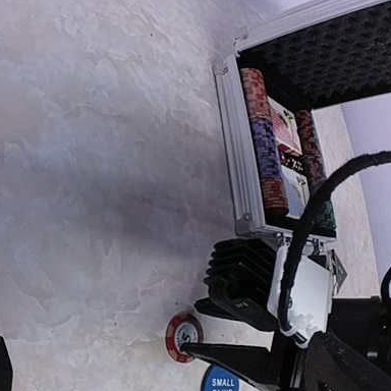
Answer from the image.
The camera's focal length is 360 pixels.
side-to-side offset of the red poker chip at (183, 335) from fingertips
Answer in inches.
Right by 0.9 inches
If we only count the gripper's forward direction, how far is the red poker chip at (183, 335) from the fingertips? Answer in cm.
About 12.1 centimeters
